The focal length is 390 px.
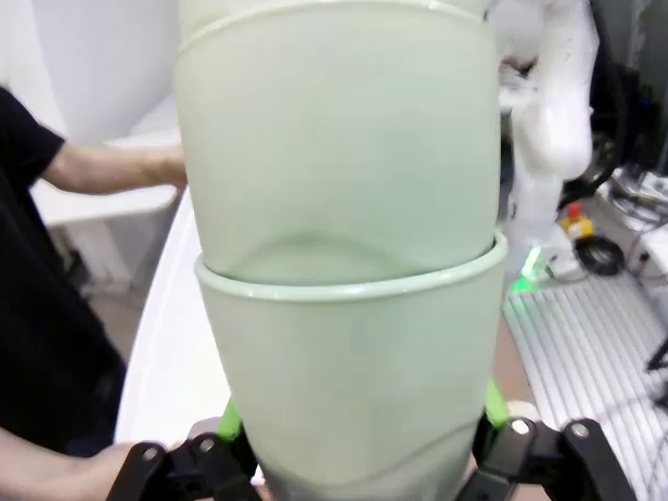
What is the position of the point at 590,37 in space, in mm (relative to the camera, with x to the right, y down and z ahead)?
(465, -391, 529)

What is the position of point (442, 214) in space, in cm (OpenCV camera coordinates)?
(2.0, -0.7, 7.1)

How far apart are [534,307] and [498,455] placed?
837mm

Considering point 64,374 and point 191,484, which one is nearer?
point 191,484

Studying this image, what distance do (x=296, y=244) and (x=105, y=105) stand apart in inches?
91.54

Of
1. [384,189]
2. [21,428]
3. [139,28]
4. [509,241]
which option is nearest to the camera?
[384,189]

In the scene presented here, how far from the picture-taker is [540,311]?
0.792 m

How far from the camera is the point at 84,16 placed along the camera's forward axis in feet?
4.917

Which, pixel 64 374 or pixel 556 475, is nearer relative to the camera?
pixel 556 475

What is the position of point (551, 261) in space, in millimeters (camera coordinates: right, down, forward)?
(522, 26, 844)

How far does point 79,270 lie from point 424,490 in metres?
2.762

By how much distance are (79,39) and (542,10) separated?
2037 mm

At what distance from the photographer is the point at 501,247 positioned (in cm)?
8.5

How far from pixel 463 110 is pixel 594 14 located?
0.746 meters

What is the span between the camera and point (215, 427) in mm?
104

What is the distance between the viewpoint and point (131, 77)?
211.1cm

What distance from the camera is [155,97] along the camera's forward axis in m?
2.485

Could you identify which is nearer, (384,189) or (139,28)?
(384,189)

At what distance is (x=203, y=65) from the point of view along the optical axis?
0.065 meters

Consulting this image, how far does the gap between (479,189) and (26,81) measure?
6.735 ft

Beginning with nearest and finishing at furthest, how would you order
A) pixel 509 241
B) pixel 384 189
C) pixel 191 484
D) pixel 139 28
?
pixel 384 189 < pixel 191 484 < pixel 509 241 < pixel 139 28

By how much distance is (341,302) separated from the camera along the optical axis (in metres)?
0.069

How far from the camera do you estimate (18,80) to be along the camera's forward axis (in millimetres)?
1278
